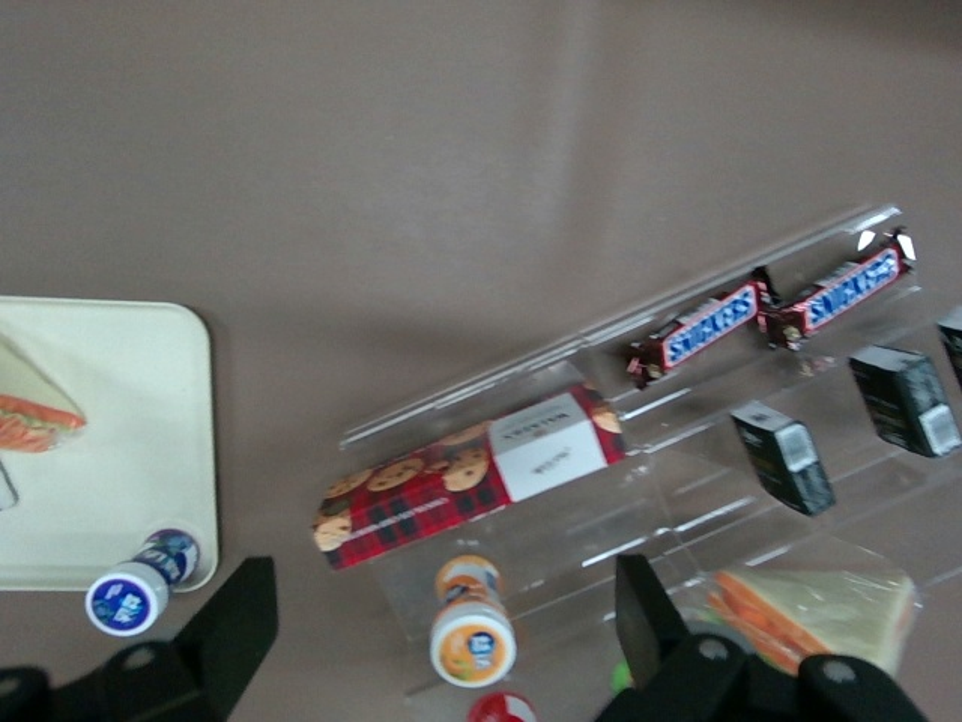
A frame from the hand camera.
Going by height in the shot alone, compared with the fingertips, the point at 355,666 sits lower.
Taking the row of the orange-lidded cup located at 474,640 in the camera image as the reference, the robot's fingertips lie above it.
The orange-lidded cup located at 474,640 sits 254 mm from the gripper's fingertips.
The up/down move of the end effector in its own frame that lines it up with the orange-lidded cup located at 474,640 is 155 mm down.
